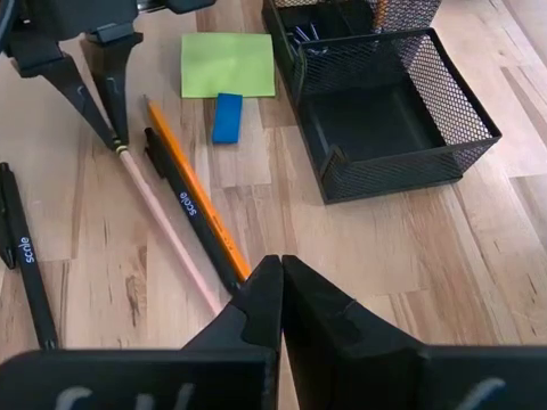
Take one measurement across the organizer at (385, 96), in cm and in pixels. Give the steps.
Physical span ≈ 11.3 cm
Edges: (295, 112), (450, 60)
Span in the image = sqrt((450 - 295)^2 + (112 - 60)^2) = 163 px
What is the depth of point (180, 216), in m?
0.250
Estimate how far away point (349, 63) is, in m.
0.276
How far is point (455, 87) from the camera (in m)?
0.253
